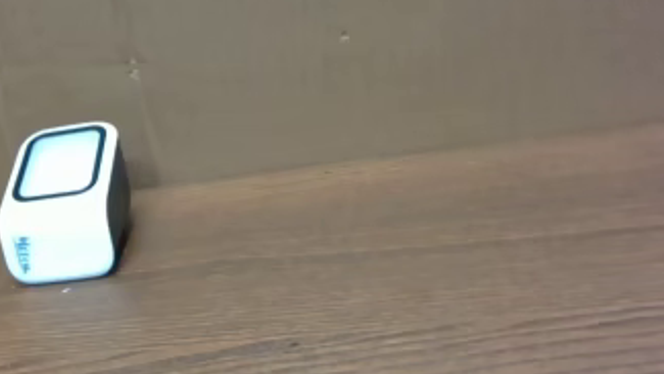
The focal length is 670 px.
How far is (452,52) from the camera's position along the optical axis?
61.5cm

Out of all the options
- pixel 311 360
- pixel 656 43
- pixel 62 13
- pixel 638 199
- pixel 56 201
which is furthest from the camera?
pixel 656 43

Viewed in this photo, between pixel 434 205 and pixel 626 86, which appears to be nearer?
pixel 434 205

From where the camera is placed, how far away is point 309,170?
2.116ft

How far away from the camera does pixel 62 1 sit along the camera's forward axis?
573 millimetres

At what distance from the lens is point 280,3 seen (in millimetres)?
588

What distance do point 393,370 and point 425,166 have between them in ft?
0.892

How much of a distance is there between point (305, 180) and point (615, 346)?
305mm

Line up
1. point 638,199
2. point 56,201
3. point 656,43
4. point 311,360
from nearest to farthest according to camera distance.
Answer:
1. point 311,360
2. point 56,201
3. point 638,199
4. point 656,43

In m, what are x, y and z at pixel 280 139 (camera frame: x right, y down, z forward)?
(-0.051, -0.045, 0.639)

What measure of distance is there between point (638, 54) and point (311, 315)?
38.5 cm

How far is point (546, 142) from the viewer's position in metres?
0.642

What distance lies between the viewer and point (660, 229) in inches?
19.36

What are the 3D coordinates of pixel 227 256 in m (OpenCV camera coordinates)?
(-0.082, 0.054, 0.512)

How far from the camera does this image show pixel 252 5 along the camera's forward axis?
1.923 ft

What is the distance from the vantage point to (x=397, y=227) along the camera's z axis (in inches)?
20.77

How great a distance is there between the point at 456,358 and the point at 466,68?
0.313 m

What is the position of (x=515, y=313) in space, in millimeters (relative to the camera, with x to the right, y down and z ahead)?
(106, 75, 419)

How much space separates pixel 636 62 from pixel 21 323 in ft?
1.812

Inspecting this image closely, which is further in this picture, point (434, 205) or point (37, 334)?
point (434, 205)

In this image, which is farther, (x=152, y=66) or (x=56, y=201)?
(x=152, y=66)

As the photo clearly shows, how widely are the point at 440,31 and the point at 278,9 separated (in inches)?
5.56

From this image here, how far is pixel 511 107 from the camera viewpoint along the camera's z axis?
639 mm
